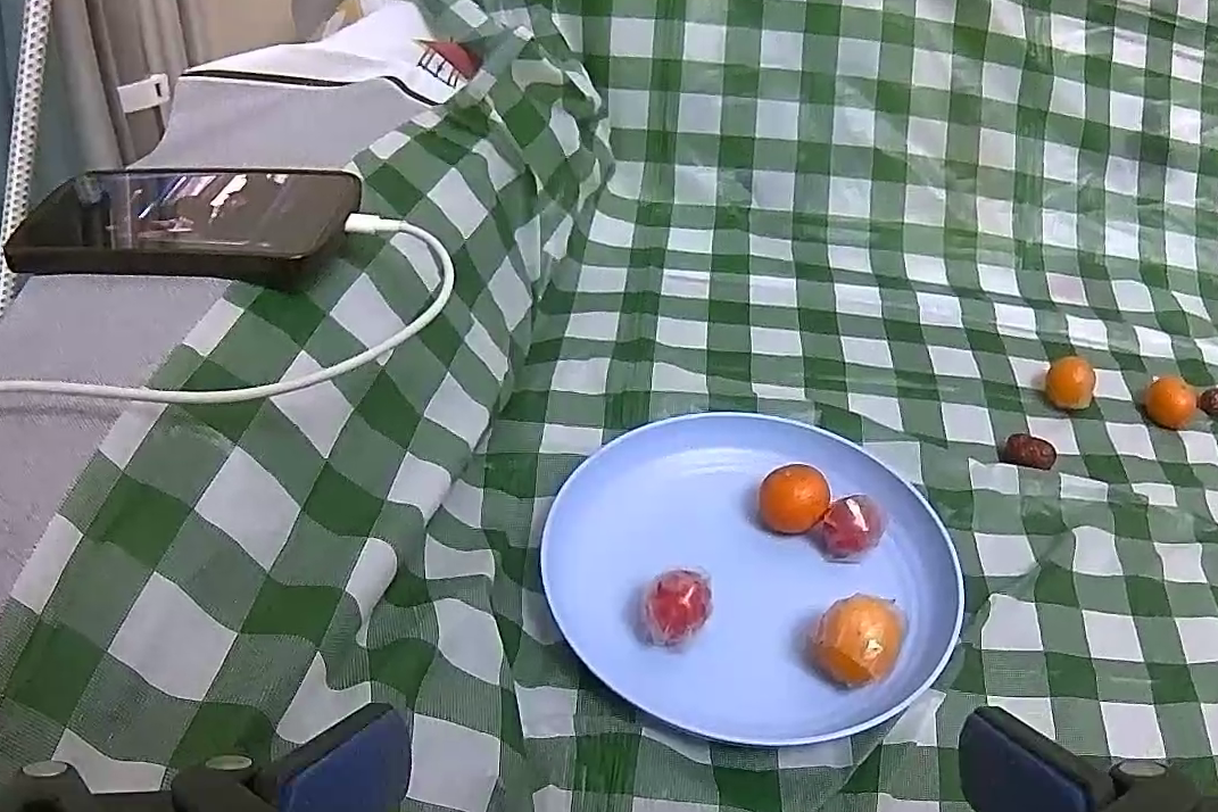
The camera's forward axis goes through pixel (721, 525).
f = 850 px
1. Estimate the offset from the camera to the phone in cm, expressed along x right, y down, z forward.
(-17.1, -11.2, 29.8)
